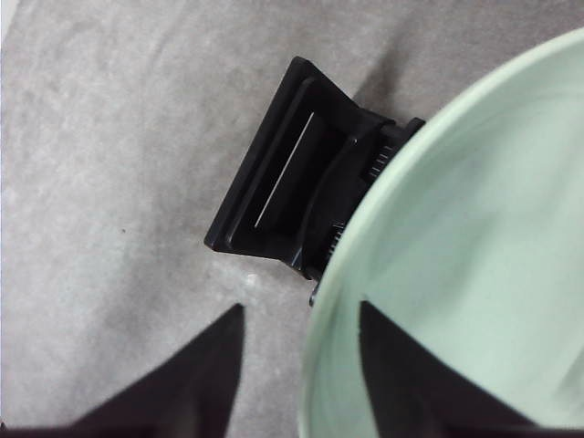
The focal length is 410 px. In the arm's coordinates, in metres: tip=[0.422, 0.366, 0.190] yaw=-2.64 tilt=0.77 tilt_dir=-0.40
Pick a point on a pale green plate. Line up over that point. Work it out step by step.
Pale green plate: pixel (463, 242)
Where the gripper would land: (425, 310)
Gap right in the picture ≈ 0.042 m
Gap up in the picture ≈ 0.024 m
Picture right, in the arm's axes = (cos(yaw), sin(yaw)) = (cos(-2.64), sin(-2.64)) = (-0.877, -0.481)
Picture up, in the arm's axes = (-sin(yaw), cos(yaw)) = (0.481, -0.877)
Move = gap right × picture right + gap up × picture up = 0.042 × (-0.877, -0.481) + 0.024 × (0.481, -0.877) = (-0.025, -0.041) m
New position = tip + move = (0.422, 0.366) + (-0.025, -0.041) = (0.397, 0.325) m
Length of the move = √((-0.025)² + (-0.041)²) = 0.048 m
Lined up before the move (within 0.02 m)? 0.048 ≥ 0.02, so no
